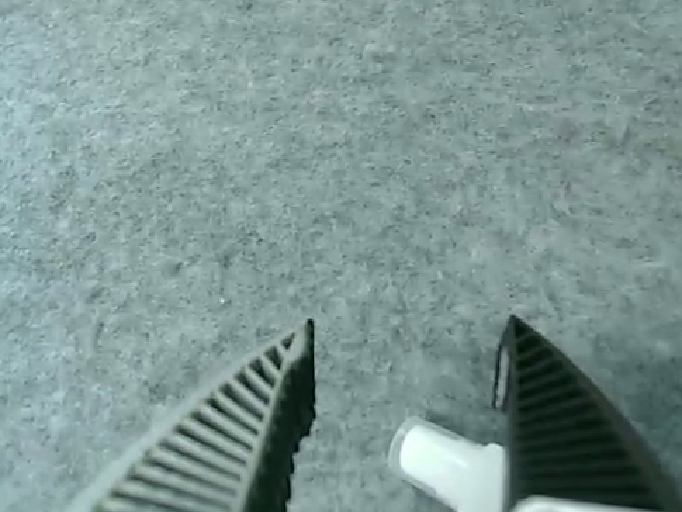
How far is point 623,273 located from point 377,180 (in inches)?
3.78

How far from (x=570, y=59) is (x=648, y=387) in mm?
136

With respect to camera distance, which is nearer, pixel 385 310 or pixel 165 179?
pixel 385 310

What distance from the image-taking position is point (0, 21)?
36.5 cm

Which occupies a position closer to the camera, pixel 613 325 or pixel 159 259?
pixel 613 325

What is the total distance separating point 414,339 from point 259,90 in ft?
0.465

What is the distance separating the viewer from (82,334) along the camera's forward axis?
24.9 cm

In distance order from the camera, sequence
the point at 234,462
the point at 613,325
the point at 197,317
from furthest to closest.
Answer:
the point at 197,317, the point at 613,325, the point at 234,462

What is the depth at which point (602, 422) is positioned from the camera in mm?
96

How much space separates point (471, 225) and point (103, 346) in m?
0.144

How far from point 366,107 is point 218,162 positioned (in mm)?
67

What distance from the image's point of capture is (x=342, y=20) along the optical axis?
0.976 feet

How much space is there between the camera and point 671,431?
0.180 meters

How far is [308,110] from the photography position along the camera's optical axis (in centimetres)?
27.4

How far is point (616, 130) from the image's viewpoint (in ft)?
0.759

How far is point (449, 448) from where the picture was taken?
18.0cm

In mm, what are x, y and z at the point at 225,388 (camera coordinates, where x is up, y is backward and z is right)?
(-22, -109, -19)

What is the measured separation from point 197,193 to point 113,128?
0.065 m

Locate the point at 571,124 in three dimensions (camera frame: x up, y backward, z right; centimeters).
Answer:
(5.0, -23.7, 8.8)

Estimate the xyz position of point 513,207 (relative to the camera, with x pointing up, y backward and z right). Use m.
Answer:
(0.018, -0.226, 0.063)

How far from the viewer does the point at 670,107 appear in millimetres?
231

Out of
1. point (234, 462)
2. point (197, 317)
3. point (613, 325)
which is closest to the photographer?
point (234, 462)

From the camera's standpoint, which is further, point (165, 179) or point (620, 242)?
point (165, 179)
